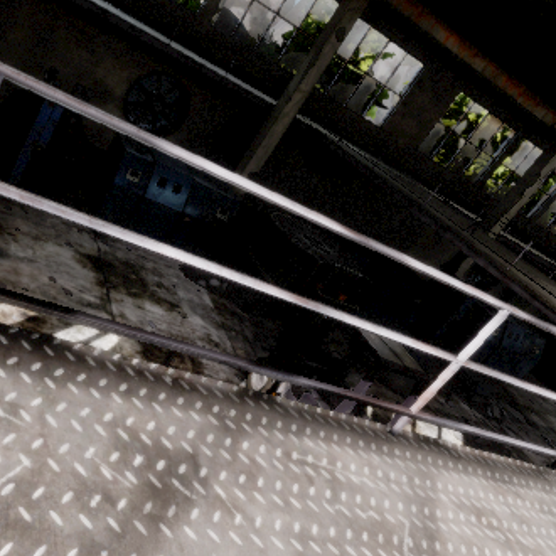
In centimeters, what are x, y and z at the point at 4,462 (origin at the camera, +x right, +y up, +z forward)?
(-58, -39, 108)

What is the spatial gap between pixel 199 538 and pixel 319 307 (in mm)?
765

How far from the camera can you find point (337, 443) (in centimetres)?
201

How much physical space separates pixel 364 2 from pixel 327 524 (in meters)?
15.1

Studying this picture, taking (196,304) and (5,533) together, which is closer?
(5,533)

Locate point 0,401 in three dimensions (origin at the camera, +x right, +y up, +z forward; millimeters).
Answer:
(-653, -291, 1194)

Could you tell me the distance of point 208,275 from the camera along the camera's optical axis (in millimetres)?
13020

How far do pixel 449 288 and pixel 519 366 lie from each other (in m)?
4.84

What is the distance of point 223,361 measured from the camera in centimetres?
173

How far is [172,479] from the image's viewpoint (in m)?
1.36

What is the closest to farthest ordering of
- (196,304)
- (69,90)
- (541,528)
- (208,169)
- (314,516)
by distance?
(208,169) → (314,516) → (541,528) → (196,304) → (69,90)

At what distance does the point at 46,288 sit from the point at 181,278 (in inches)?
154

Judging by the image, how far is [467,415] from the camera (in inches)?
631

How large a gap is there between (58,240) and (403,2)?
11.2 metres

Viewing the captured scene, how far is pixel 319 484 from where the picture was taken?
5.71ft

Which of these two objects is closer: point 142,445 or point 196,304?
point 142,445

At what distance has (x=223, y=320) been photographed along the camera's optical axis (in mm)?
11768

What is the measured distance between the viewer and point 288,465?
67.7 inches

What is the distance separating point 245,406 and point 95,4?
43.1 feet

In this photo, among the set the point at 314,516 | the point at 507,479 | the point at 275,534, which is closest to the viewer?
the point at 275,534

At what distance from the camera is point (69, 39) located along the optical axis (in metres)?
14.4

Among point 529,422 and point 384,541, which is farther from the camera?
point 529,422

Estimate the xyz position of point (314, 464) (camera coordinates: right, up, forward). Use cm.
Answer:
(9, -58, 181)
